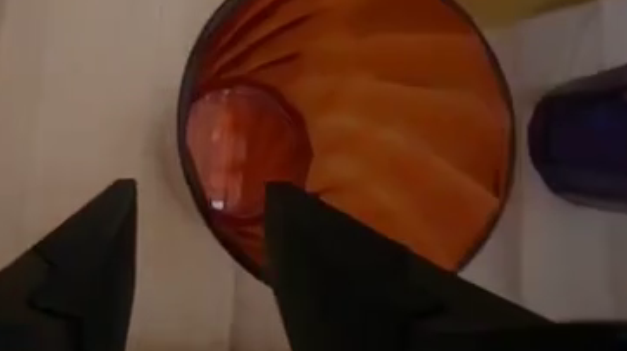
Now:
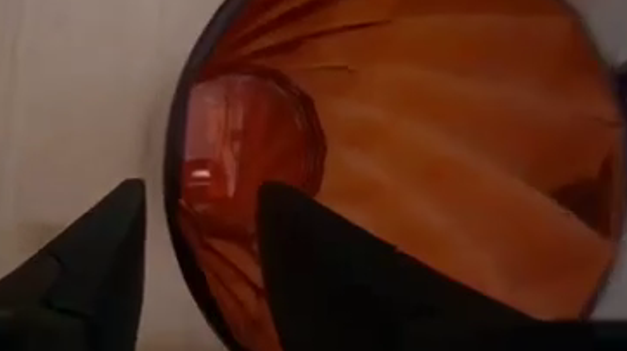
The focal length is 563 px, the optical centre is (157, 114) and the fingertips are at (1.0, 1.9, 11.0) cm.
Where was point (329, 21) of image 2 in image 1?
[297, 40]
